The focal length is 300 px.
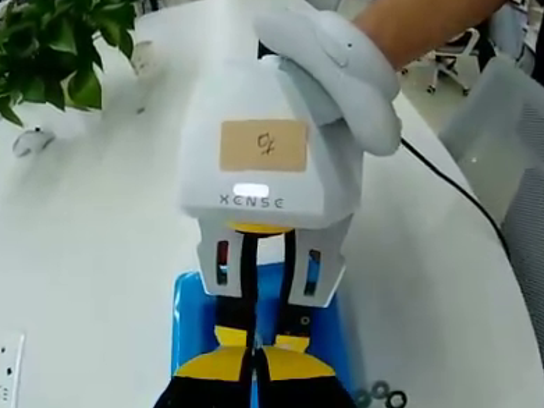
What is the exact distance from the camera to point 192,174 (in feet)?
0.291

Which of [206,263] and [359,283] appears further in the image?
[359,283]

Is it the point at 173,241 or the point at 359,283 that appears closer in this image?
the point at 359,283

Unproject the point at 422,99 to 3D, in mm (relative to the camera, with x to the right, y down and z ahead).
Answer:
(1078, -747, 1815)

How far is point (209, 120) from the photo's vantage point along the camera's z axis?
8.8 cm

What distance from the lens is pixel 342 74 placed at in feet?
0.256

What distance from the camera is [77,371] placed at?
21.1 cm

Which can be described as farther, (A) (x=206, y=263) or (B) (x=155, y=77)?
(B) (x=155, y=77)

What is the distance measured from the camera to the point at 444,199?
0.315 metres

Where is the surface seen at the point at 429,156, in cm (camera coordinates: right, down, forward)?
(21.8, -6.6, 36.3)

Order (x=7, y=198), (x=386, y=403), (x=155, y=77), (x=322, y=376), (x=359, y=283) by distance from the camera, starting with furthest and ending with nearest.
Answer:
(x=155, y=77) → (x=7, y=198) → (x=359, y=283) → (x=386, y=403) → (x=322, y=376)

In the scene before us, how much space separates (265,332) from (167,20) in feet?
4.264

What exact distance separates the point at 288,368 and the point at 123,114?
1.847 ft

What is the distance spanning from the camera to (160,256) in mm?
296

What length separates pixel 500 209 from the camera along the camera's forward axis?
1.030 feet

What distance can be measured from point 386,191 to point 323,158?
271 mm

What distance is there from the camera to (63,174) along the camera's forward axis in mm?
409

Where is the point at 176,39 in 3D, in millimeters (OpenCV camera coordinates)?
(-295, -525, 795)

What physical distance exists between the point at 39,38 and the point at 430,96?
2.238 m

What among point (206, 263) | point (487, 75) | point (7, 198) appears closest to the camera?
point (206, 263)

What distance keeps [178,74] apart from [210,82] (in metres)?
0.590

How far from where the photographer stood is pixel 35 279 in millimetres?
281

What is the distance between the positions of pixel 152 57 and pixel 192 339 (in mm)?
617
